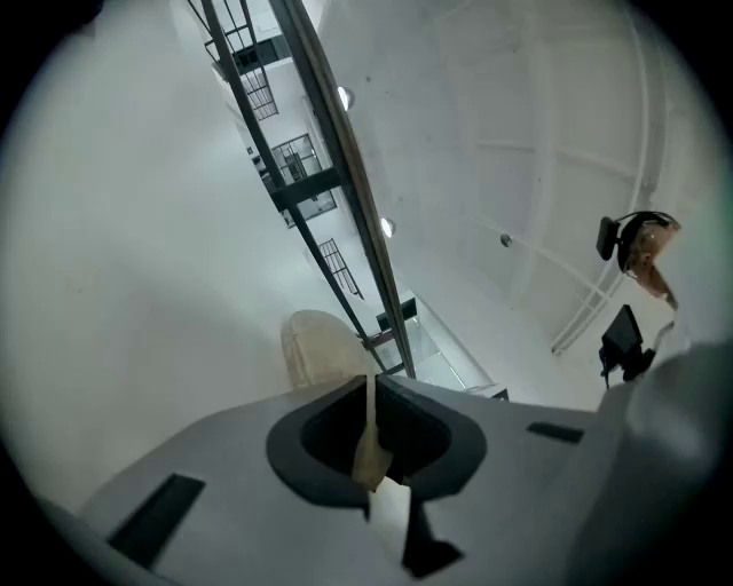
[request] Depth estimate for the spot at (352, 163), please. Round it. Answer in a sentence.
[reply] The depth is 44 centimetres.
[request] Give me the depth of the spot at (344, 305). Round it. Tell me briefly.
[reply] Roughly 81 centimetres.
